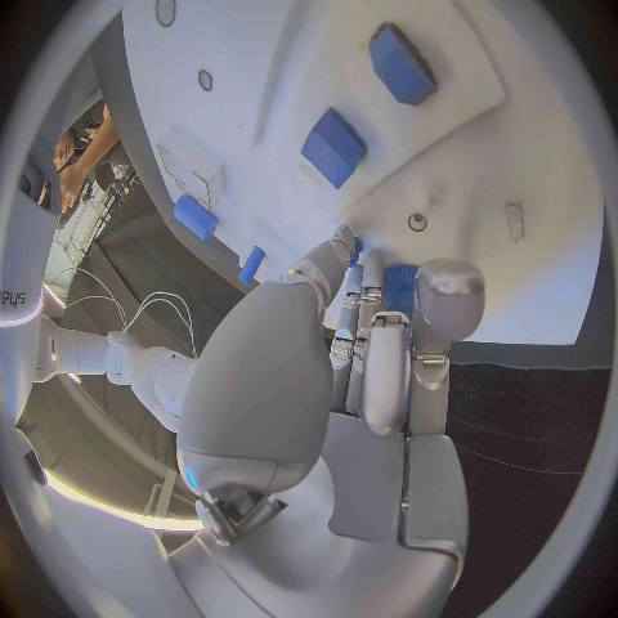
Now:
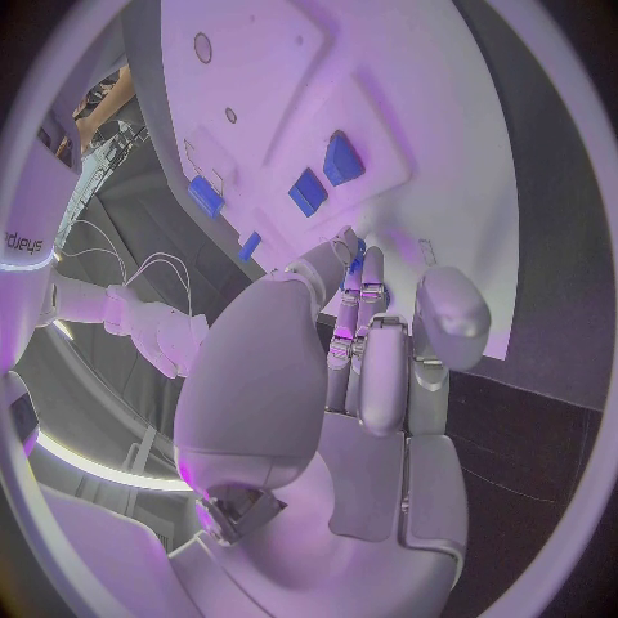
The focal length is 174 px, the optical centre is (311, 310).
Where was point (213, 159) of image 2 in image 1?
[191, 159]
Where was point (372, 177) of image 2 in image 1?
[449, 97]
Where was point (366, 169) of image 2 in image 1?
[439, 83]
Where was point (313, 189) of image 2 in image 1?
[344, 139]
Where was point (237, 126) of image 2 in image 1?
[215, 96]
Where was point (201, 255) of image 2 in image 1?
[207, 288]
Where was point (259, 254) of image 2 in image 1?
[264, 272]
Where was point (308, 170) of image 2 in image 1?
[331, 112]
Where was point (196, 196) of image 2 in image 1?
[183, 218]
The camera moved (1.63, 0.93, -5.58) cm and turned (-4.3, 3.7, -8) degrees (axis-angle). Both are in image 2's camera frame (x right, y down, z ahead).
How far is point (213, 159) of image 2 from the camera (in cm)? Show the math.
In image 1: (191, 159)
Lens distortion: too large to triangulate
Depth: about 15.0 cm
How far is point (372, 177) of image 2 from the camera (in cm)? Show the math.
In image 1: (449, 97)
Lens distortion: too large to triangulate
Depth: about 8.5 cm
